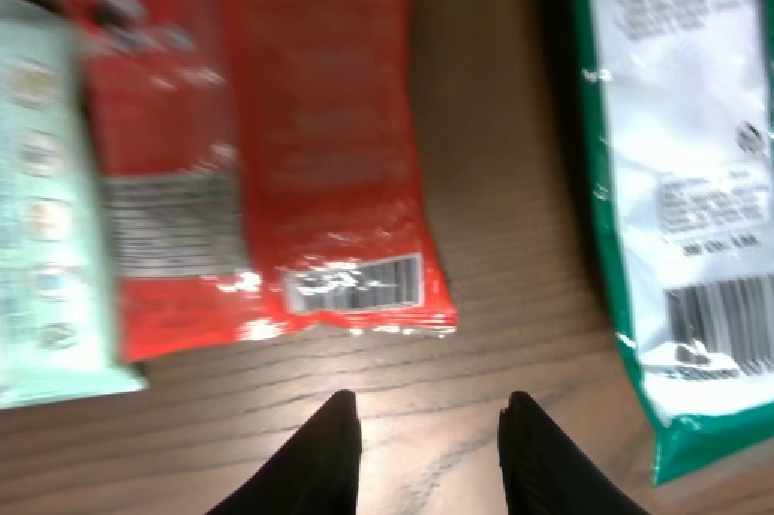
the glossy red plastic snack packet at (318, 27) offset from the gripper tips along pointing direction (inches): 3.0
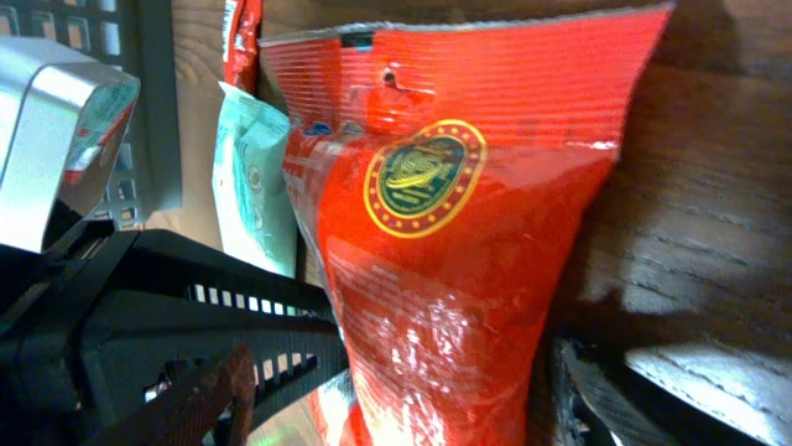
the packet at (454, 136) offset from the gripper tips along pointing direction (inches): 1.0
